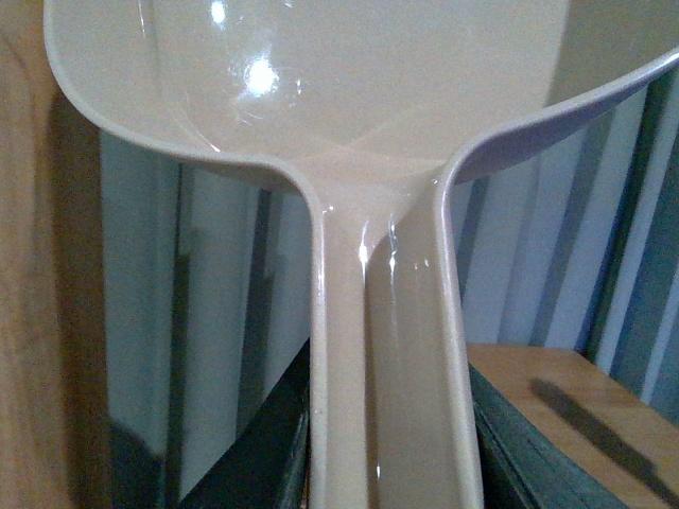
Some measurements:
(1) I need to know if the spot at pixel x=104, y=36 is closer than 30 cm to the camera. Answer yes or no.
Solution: Yes
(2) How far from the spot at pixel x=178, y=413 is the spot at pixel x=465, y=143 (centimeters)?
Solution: Looks like 78 cm.
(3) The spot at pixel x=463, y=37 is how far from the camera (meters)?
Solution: About 0.17 m from the camera.
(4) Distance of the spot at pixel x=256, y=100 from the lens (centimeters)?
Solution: That's 18 cm.
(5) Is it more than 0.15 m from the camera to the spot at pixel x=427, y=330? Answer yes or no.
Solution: No
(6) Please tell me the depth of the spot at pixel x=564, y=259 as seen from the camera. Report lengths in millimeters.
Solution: Depth: 792 mm.
